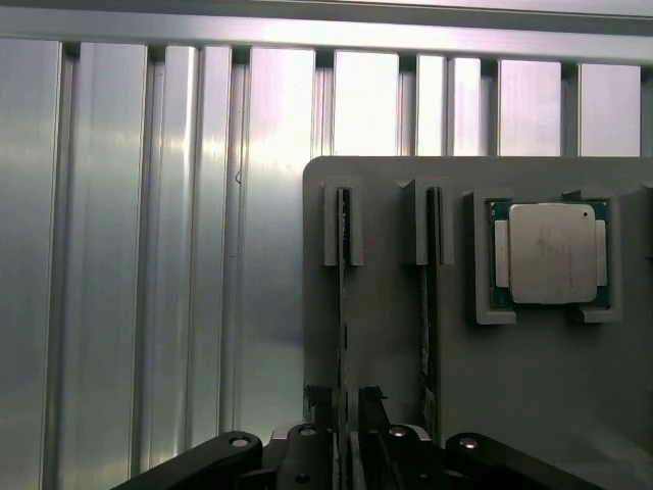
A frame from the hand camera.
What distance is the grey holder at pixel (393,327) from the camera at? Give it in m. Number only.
0.179
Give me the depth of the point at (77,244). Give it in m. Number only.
0.184
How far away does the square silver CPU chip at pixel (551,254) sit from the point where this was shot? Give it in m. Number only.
0.169
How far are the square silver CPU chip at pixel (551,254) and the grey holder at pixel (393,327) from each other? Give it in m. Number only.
0.074
